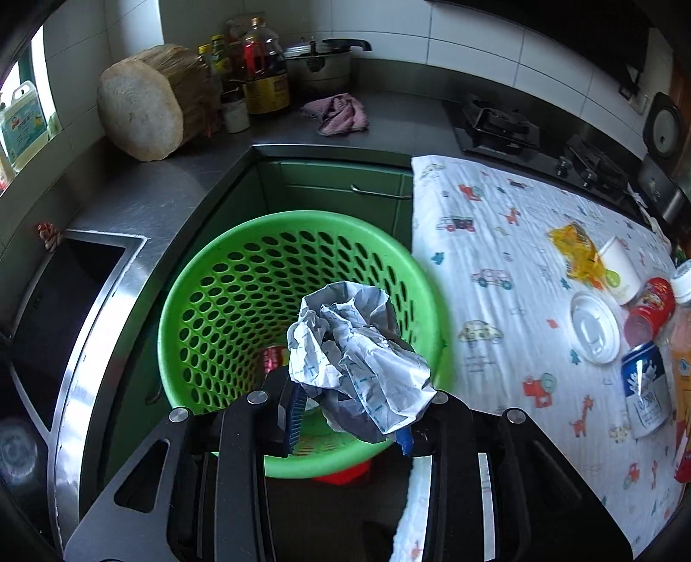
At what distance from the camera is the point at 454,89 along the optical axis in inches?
27.65

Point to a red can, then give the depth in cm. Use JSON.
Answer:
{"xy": [273, 357], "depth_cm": 38.3}

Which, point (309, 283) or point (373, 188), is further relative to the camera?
point (373, 188)

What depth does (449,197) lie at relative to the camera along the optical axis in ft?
1.128

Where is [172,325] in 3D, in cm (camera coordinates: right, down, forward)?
(-17.7, 4.6, 22.2)

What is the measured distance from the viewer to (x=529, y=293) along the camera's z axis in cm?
25.3

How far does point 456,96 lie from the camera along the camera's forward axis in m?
0.720

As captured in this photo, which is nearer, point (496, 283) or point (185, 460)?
point (185, 460)

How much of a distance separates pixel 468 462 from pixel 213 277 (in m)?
0.306

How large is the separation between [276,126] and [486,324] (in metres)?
0.597

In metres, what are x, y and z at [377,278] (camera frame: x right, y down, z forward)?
(0.034, -0.001, 0.310)

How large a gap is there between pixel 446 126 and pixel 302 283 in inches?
21.07

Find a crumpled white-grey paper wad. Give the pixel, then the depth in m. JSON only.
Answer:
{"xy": [353, 346], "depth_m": 0.082}

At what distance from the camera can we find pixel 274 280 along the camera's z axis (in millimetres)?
360

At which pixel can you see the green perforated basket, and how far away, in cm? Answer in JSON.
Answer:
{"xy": [242, 277], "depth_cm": 32.5}

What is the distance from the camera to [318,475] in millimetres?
151

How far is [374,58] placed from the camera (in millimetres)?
681

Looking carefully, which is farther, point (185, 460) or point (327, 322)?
point (327, 322)

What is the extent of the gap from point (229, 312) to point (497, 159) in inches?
22.98

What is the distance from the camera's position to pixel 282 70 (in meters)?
0.513

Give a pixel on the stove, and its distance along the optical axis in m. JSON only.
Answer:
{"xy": [500, 126], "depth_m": 0.543}

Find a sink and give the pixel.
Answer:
[64,294]
